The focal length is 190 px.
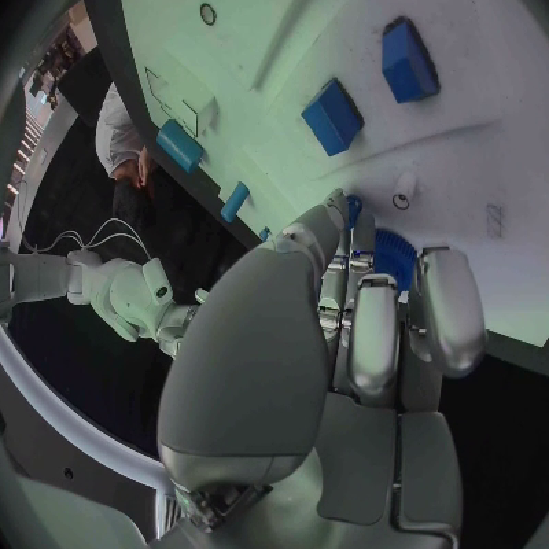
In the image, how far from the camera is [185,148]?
7.73 inches

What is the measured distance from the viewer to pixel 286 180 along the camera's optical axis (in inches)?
6.19

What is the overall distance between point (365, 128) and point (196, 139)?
0.207 m

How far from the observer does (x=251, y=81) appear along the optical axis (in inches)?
3.30

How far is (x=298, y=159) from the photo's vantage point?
0.123m

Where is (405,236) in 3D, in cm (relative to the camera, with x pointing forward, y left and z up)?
(10.7, -8.9, 2.2)

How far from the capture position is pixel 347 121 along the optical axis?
63 millimetres

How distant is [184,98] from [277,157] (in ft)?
0.281

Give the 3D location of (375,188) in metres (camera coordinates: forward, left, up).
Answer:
(0.098, -0.060, 0.042)

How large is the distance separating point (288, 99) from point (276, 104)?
1.0cm

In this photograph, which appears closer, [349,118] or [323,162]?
[349,118]

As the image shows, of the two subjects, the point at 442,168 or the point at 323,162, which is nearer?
the point at 442,168

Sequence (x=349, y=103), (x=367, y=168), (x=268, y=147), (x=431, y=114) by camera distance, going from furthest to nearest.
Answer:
(x=268, y=147), (x=367, y=168), (x=349, y=103), (x=431, y=114)

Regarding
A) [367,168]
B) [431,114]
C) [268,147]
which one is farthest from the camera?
[268,147]

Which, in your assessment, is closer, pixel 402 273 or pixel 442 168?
pixel 442 168

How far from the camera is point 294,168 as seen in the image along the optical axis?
135 mm

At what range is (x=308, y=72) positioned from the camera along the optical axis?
2.46 inches

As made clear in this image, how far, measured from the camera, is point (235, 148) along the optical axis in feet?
0.550

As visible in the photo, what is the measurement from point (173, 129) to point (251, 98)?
0.146m

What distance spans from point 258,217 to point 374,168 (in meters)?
0.183

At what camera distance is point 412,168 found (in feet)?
0.228

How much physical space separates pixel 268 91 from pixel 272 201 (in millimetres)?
107

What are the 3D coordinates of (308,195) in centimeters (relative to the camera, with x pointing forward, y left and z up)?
(15.5, -2.8, 5.5)
